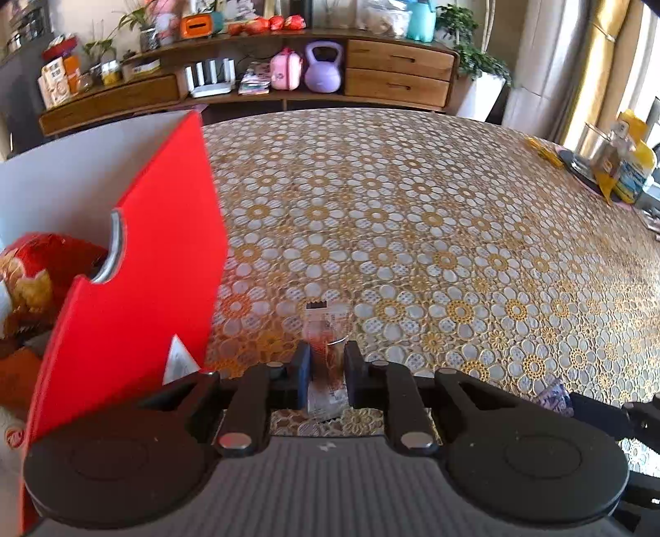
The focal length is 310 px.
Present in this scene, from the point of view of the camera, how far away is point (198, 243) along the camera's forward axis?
15.6cm

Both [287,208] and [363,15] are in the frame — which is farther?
[363,15]

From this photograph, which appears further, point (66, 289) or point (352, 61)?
point (352, 61)

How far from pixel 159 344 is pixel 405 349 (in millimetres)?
132

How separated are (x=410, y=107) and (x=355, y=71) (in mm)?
322

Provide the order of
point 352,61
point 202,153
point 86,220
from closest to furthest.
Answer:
point 202,153
point 86,220
point 352,61

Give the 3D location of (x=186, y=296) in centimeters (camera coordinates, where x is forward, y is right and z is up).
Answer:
(14.0, -7.1, -1.3)

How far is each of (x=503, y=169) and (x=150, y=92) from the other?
5.456 feet

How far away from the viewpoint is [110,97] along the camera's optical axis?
1199 mm

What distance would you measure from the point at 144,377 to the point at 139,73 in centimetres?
178.7

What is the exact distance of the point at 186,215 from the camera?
0.138m

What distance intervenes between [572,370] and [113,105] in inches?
79.27

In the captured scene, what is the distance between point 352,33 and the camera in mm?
1129

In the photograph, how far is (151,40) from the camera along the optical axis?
109.2cm

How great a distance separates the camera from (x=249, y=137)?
0.337 metres

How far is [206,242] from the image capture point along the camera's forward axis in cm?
17.0

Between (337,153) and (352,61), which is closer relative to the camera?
(337,153)

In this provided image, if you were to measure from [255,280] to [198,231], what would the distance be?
0.193 ft

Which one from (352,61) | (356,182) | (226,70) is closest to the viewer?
(356,182)

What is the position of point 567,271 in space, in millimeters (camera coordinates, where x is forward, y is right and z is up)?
(223, 217, -1)

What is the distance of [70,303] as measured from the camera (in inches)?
2.38

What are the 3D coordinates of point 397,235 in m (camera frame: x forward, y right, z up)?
(0.236, 0.052, 0.025)

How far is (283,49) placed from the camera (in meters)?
1.237
